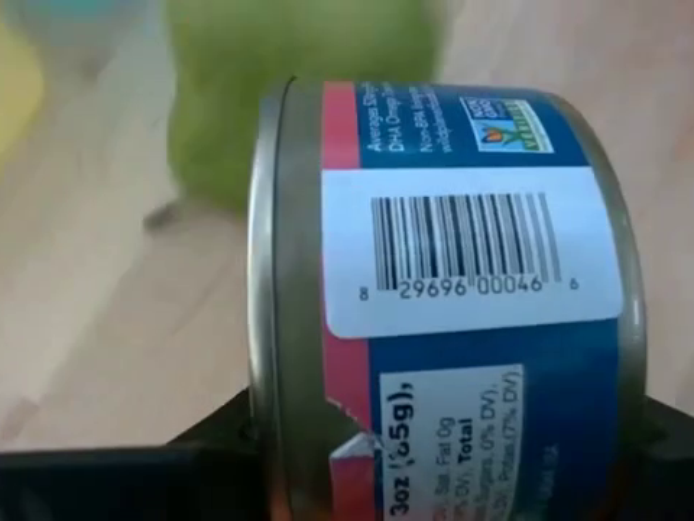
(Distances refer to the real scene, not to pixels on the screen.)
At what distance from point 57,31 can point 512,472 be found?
0.195 metres

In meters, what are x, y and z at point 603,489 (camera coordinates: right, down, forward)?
(0.034, 0.031, 0.060)

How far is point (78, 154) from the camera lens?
0.164 metres

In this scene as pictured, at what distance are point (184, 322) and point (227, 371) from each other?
0.071ft

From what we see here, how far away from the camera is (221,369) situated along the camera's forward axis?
157 millimetres

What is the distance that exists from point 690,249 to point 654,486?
0.143 m

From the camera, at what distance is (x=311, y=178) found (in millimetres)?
63

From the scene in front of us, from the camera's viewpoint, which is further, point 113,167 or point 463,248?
point 113,167

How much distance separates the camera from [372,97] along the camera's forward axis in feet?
0.244

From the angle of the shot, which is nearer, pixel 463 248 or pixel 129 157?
pixel 463 248

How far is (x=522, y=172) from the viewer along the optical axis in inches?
2.51

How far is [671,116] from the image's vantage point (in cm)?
16.6

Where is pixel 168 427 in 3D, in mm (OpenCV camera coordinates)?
(-58, 54, 155)

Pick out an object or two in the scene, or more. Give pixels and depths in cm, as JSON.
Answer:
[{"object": "held can", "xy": [447, 291], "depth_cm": 5.8}]

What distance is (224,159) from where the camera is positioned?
6.38 inches

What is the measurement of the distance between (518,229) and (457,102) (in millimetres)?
26

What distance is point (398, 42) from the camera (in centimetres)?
16.9
